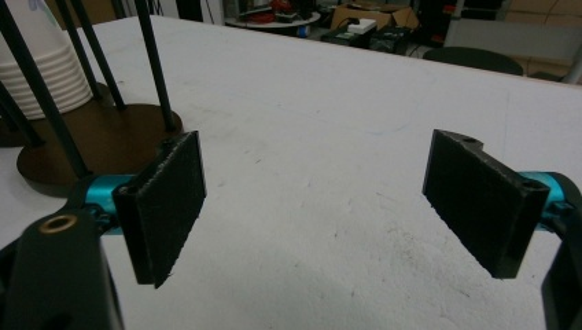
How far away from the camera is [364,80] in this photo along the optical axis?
1.067ft

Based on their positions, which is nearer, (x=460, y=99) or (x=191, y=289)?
(x=191, y=289)

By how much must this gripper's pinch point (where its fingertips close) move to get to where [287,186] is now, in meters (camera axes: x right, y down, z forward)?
(-0.011, 0.007, 0.078)

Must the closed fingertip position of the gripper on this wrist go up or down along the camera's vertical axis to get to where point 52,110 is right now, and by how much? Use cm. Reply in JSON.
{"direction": "up", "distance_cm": 3.4}

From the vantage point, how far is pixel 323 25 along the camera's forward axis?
290.1cm

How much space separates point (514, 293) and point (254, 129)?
0.632 ft

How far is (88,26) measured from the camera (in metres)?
0.212

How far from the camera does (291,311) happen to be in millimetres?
127

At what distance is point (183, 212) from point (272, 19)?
2.893 m

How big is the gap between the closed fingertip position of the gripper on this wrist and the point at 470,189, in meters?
0.051

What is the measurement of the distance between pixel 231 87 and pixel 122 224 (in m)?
0.267

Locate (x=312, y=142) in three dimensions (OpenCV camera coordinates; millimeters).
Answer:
(17, -17, 230)

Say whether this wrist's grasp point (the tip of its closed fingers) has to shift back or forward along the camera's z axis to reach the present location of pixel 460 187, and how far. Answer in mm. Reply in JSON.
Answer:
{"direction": "back", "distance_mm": 26}

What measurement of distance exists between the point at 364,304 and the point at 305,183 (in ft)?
0.271

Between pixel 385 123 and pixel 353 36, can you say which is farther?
pixel 353 36

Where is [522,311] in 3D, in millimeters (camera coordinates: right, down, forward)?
(99, 62, 126)

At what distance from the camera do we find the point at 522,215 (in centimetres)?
6.6

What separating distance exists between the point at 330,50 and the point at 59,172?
0.342 meters

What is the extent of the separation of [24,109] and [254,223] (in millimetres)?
212

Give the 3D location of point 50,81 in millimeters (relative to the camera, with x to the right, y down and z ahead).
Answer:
(-188, -65, 232)

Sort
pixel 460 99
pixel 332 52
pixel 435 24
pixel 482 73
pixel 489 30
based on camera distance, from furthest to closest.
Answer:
pixel 435 24
pixel 489 30
pixel 332 52
pixel 482 73
pixel 460 99

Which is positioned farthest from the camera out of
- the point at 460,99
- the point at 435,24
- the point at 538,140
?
the point at 435,24

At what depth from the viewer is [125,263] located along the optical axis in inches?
5.75

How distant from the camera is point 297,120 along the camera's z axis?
257mm

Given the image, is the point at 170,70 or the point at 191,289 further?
the point at 170,70

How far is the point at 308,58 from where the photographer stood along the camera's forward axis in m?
0.385

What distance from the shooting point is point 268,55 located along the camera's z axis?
39.6cm
